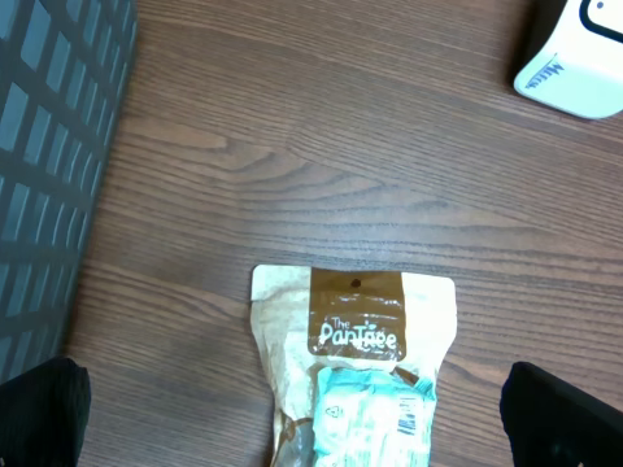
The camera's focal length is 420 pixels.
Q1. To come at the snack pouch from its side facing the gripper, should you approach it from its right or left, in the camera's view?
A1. left

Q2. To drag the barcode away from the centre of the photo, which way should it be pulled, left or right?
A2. right

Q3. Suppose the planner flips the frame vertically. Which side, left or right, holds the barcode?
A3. right

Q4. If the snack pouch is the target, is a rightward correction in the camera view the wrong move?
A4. no

